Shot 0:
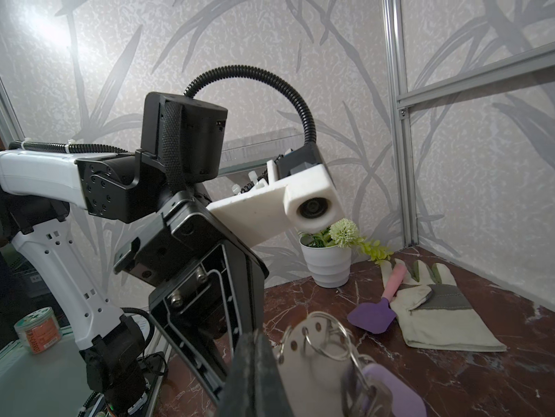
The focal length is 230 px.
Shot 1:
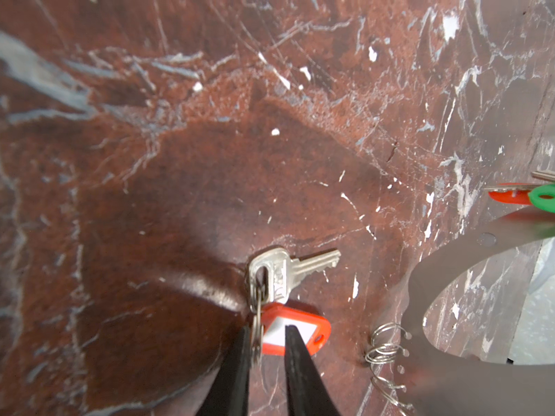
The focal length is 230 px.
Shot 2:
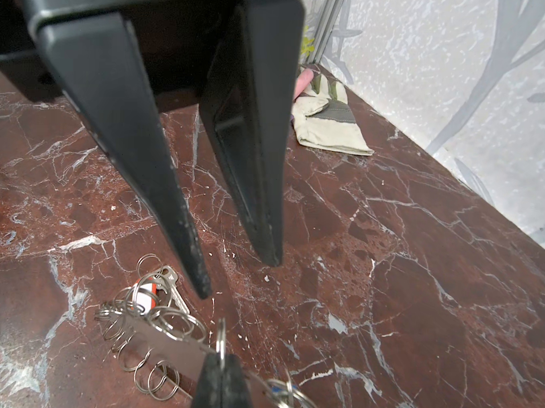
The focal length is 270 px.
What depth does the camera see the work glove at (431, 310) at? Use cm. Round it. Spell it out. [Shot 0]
Forty-nine centimetres

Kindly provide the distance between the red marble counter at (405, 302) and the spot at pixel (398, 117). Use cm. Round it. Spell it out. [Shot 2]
Forty-four centimetres

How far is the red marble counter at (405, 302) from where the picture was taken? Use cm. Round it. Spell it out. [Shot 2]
Thirty-three centimetres

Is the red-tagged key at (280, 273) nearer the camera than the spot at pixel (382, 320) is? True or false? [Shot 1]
True

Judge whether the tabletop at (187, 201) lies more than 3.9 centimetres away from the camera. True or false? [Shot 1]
True

